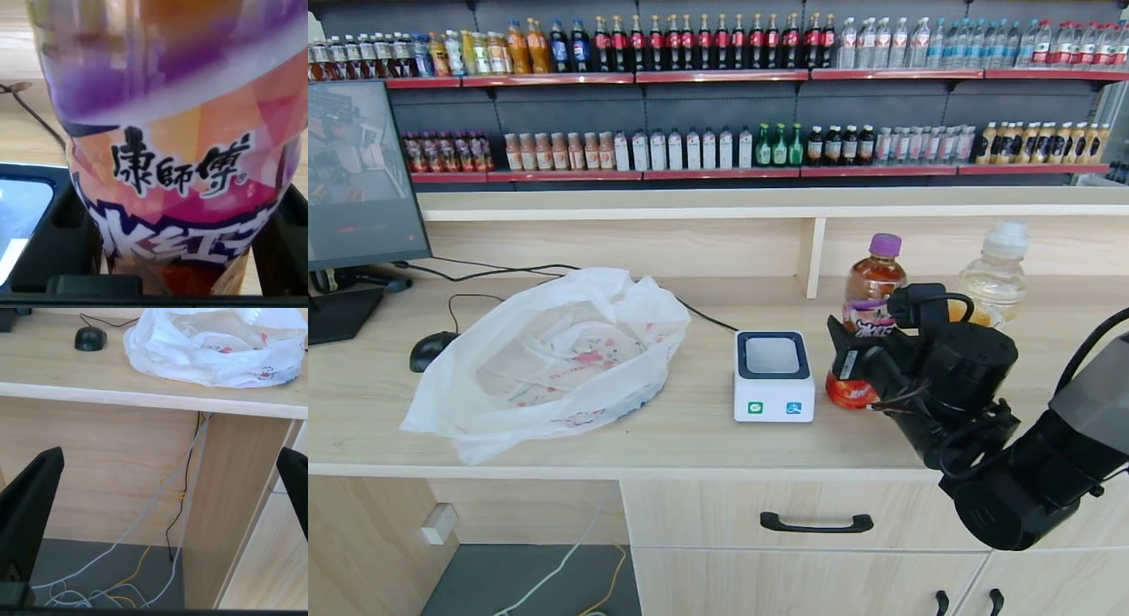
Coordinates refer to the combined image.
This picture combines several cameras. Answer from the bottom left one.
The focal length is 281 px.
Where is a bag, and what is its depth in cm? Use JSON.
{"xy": [215, 342], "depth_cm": 57.3}
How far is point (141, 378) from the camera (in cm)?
41.1
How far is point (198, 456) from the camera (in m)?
0.98
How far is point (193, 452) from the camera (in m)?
0.98
